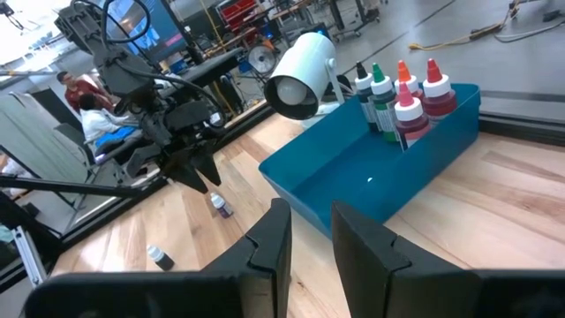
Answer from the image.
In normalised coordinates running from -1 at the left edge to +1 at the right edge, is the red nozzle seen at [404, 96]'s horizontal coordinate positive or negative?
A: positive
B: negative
A: positive
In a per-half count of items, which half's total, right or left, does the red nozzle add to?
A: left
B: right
B: right
